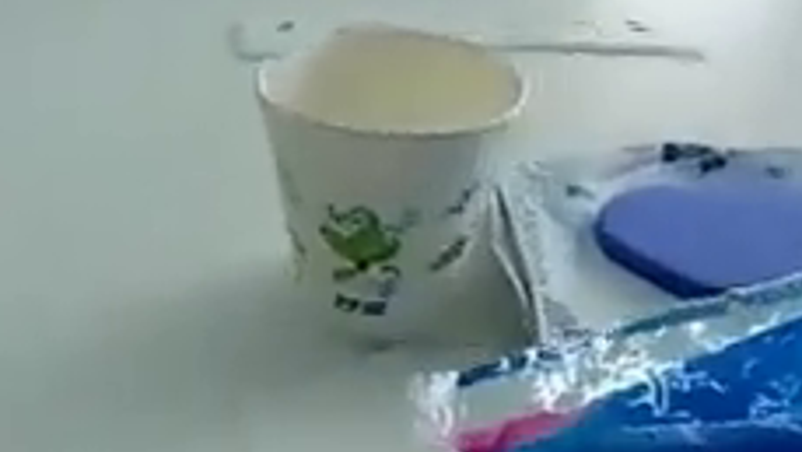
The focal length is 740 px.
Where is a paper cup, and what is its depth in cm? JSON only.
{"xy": [362, 134], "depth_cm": 17.3}
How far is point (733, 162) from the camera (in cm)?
32.0
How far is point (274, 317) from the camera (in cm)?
23.7
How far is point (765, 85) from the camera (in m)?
0.43
